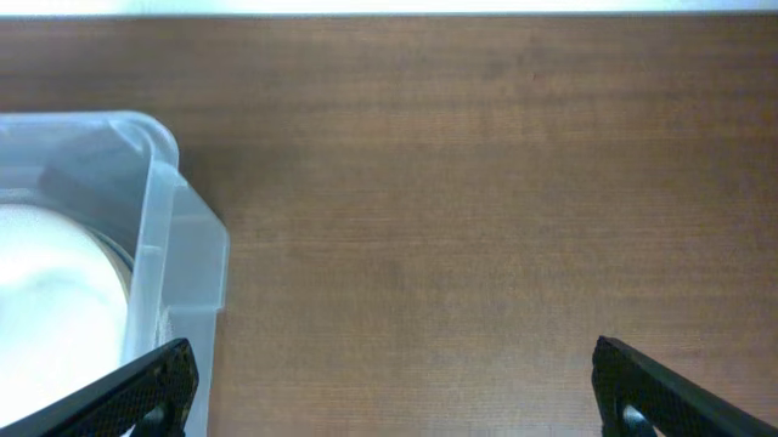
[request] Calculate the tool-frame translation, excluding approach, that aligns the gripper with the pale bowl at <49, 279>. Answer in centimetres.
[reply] Left 23.5 centimetres / down 8.1 centimetres
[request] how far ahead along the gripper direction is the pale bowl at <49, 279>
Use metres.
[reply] About 0.156 metres
